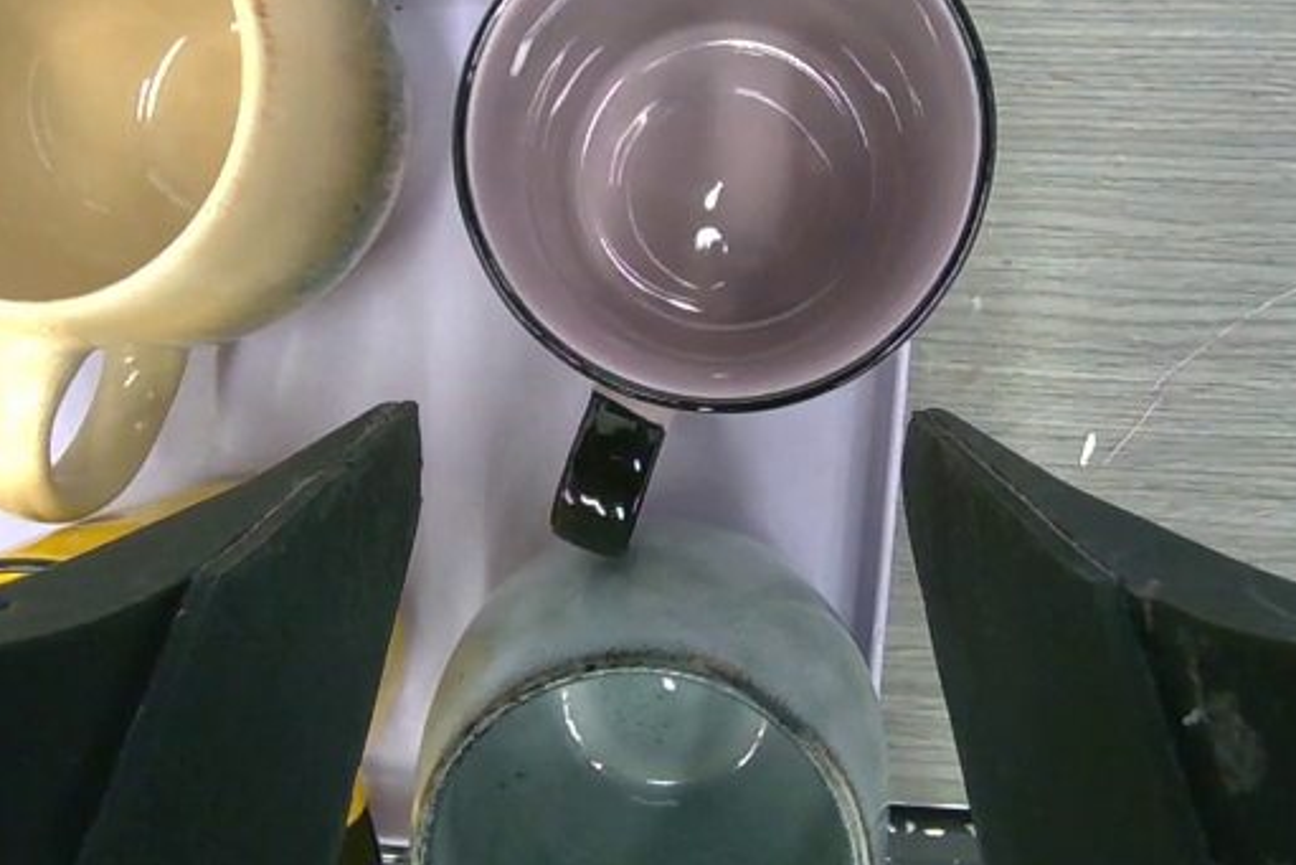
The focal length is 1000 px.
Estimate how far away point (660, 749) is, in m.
0.248
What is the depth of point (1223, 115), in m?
0.244
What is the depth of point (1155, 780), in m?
0.071
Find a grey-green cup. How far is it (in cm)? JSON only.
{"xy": [637, 757], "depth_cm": 24.9}
